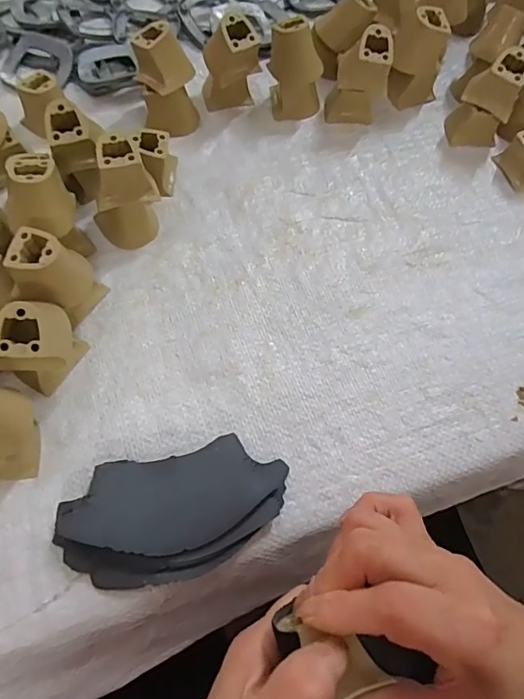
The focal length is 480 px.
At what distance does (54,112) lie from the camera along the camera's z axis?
0.338m

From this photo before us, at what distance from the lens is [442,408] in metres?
0.335

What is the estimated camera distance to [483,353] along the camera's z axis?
35.5 cm

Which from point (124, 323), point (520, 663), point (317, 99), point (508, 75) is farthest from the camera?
point (317, 99)

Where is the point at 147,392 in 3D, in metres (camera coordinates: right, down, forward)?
(-0.078, 0.029, 0.330)

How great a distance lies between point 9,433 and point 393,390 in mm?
243

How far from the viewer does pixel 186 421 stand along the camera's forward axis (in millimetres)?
322

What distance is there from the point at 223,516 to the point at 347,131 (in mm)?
354

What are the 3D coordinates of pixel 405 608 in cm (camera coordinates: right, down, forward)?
(5.4, 9.7, 18.1)

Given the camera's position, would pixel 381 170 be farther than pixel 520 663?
Yes

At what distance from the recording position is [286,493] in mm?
307

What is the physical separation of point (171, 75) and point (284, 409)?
11.27 inches

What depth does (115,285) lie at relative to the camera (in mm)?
363

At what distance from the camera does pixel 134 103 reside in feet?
1.443

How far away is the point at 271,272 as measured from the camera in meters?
0.374

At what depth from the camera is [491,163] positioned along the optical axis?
0.435 metres

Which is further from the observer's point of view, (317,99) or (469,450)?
(317,99)

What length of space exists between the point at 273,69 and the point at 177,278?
0.213 meters

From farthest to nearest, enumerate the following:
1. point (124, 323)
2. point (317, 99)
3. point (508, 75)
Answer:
point (317, 99) > point (508, 75) > point (124, 323)

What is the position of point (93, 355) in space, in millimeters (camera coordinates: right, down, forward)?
(-117, 4, 337)

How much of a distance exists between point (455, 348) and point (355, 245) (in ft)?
0.364

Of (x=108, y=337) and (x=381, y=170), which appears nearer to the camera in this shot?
(x=108, y=337)

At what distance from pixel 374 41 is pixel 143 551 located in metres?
0.413
